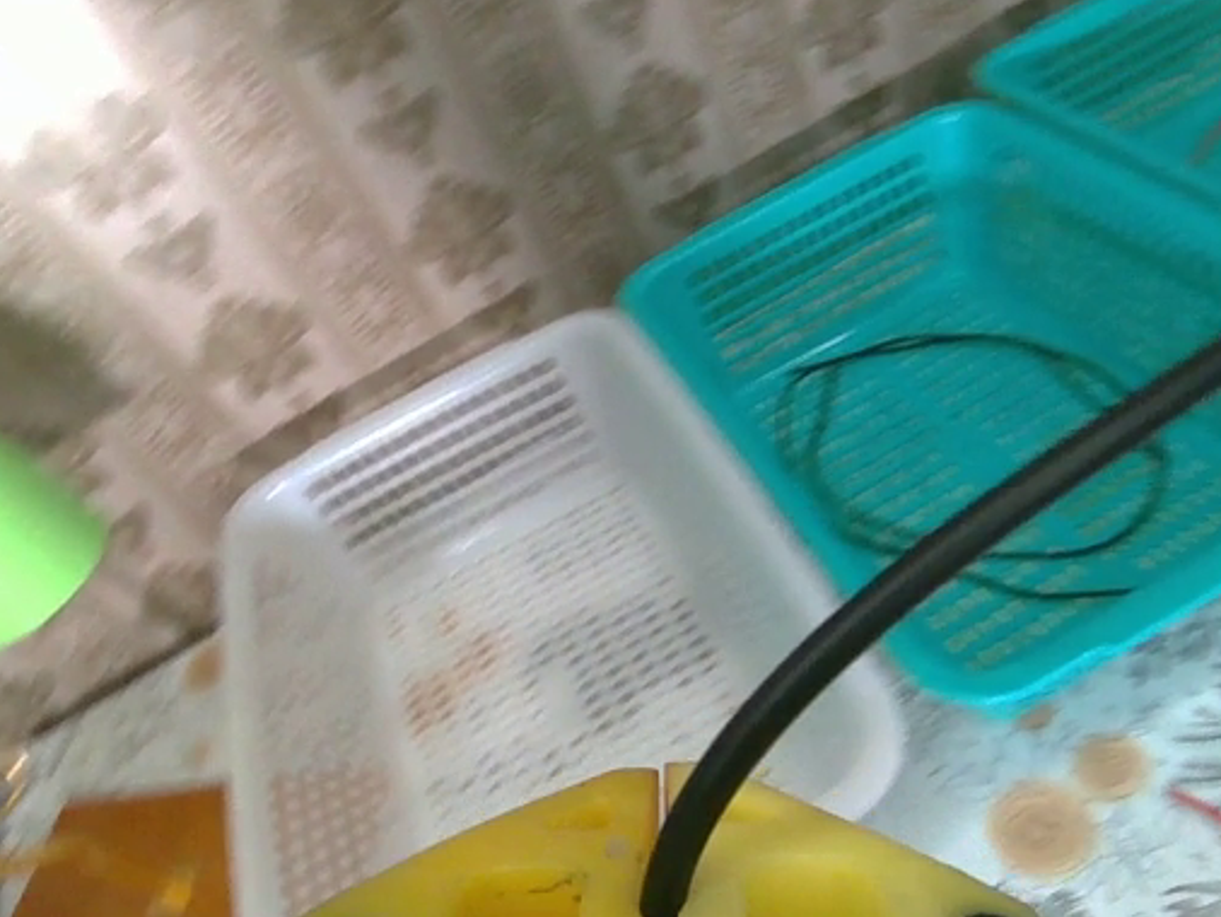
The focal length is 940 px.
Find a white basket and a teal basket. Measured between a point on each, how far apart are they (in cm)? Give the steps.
White basket: pixel (512, 590), depth ≈ 57.3 cm
Teal basket: pixel (968, 220), depth ≈ 60.9 cm
Offset in the image plane ≈ 37.4 cm
Depth offset = 60.9 − 57.3 = 3.6 cm
Distance = √(offset in the image plane² + depth offset²) = √(37.4² + 3.6²) = 37.6 cm
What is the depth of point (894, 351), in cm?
60.6
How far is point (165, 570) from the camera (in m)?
0.618
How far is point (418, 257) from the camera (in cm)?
57.1
